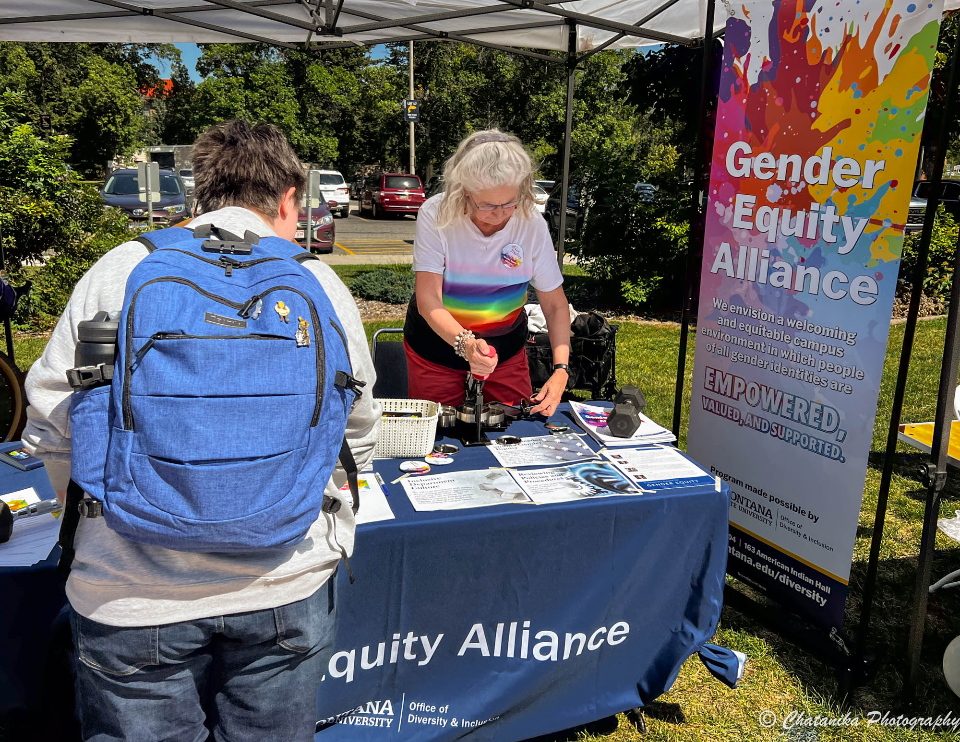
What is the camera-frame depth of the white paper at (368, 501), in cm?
178.5
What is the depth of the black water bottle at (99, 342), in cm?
104.0
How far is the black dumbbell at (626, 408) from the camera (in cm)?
230.5
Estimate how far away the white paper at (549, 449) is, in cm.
220.3
